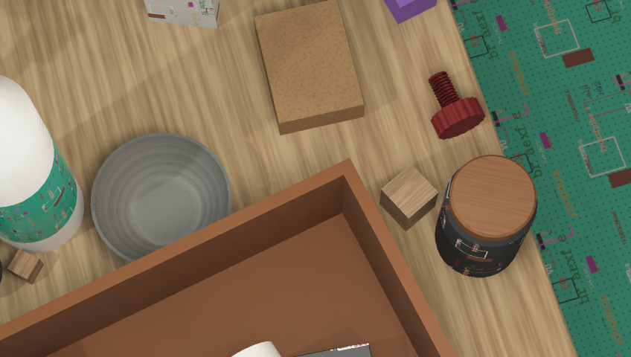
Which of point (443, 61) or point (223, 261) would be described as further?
point (443, 61)

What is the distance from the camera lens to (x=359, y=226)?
1260mm

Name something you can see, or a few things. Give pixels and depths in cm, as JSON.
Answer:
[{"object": "bolt", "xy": [453, 108], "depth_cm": 130.2}, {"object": "bowl", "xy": [158, 193], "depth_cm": 132.5}]

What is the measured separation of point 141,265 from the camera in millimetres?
1186

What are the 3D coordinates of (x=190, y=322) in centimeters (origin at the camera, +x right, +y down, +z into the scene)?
(-11.3, 13.0, 129.0)

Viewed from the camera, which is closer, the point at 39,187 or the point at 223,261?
the point at 39,187

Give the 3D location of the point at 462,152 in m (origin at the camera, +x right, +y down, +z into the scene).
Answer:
(0.138, -0.025, 1.340)

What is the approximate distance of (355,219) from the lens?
126.3cm

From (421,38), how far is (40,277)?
425mm

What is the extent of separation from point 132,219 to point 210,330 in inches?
5.03

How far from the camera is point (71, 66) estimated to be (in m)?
1.37

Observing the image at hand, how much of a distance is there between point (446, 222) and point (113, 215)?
1.020ft

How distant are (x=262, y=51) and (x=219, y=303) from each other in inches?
9.39

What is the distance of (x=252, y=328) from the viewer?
1288 mm

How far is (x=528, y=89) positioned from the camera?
2.08 metres

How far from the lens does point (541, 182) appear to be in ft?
6.70

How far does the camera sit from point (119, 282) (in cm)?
118.2

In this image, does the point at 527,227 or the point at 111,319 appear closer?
the point at 527,227
